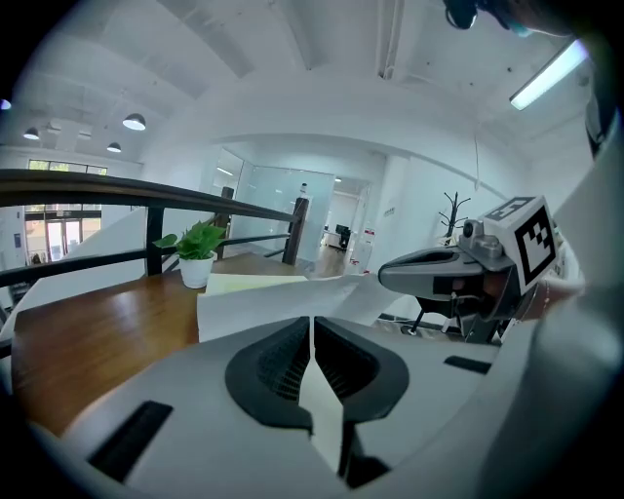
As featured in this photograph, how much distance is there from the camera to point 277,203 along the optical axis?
387.3 centimetres

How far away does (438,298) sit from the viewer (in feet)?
0.357

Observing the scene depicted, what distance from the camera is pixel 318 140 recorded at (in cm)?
178.2

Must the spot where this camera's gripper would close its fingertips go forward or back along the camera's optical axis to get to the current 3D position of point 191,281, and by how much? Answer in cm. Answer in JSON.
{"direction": "forward", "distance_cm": 23.8}

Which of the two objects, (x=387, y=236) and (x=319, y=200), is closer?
(x=387, y=236)

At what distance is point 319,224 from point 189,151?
11.486 feet

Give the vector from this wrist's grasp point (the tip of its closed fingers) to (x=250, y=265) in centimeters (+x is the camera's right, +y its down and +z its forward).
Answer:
(-29.7, 2.9, 55.3)

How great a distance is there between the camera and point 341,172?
10.843 feet

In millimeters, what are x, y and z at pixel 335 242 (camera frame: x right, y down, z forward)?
(776, -190, 4590)

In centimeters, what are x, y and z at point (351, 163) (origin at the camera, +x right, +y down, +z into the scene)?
(97.1, -205.8, 320.4)

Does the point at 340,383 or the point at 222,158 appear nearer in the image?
the point at 340,383

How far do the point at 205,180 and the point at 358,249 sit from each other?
3.566m

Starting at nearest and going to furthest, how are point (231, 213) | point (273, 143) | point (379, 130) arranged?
point (231, 213) → point (379, 130) → point (273, 143)

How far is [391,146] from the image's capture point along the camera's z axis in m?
1.452

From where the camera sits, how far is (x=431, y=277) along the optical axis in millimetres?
111

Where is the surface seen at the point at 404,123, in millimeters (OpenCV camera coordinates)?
(1193, -1610, 1361)

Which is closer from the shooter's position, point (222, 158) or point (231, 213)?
point (231, 213)

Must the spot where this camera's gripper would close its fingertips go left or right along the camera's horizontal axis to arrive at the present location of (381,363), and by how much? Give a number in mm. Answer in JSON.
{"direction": "right", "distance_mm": 21}

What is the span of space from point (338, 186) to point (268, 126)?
8.964 feet

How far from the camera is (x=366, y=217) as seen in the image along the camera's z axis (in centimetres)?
324.3

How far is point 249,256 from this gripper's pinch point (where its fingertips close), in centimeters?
76.4

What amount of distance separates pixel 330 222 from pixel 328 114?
10.423 ft

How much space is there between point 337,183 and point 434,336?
401.2 centimetres

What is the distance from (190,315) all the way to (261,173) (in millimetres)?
4479

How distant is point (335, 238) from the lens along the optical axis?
15.008 ft

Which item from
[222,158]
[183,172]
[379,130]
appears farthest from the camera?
[222,158]

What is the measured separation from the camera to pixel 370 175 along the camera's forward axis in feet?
10.311
